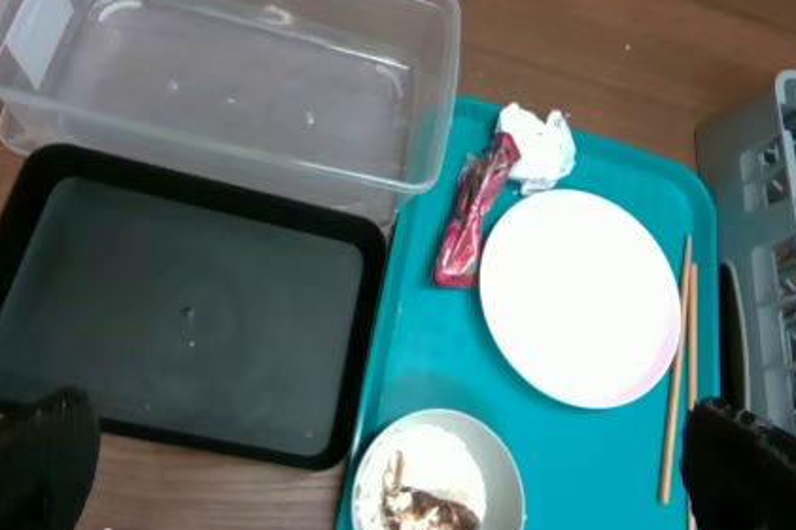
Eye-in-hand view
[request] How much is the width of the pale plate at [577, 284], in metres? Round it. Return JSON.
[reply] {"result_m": 0.19}
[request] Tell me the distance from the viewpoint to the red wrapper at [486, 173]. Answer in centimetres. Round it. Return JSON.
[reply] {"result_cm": 51}
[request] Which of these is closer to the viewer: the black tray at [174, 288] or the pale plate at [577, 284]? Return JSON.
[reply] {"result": "black tray"}
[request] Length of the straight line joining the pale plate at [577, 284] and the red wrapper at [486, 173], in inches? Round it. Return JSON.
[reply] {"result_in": 5}
